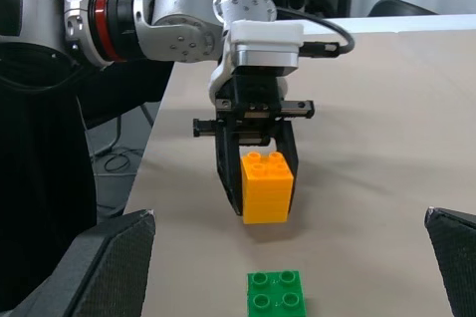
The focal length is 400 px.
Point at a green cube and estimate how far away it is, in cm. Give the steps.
Location: (275, 293)
Edges: (248, 314), (305, 311)
Span in pixels = √((305 − 248)² + (314 − 311)²) = 57 px
Actual span ≈ 2.8 cm
Depth = focal length × actual span ÷ span in pixels = 400 × 2.8 ÷ 57 = 19.6 cm
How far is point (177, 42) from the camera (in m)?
0.335
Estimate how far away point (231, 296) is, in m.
0.252
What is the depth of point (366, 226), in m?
0.299
